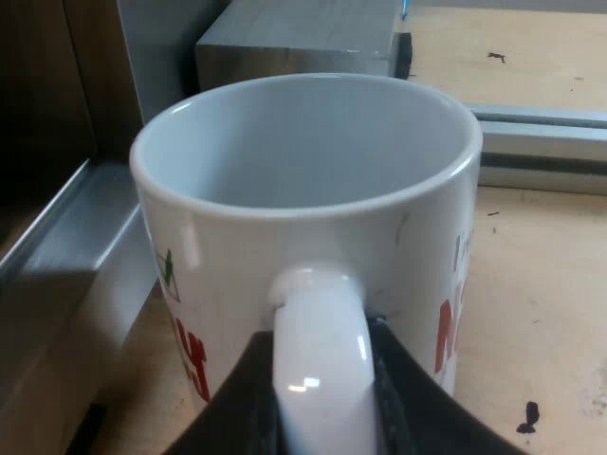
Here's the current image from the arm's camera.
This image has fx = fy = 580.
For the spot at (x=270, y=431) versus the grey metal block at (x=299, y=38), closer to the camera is the spot at (x=270, y=431).
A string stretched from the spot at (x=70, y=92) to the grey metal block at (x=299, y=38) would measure 8.8 centimetres.
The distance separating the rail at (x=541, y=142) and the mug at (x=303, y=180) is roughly 14.2 centimetres.
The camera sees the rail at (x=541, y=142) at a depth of 26.6 centimetres.
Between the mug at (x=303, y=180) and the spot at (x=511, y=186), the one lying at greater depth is the spot at (x=511, y=186).
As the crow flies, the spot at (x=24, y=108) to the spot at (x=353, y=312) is 16.0 centimetres.
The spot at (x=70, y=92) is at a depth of 20.0 centimetres.
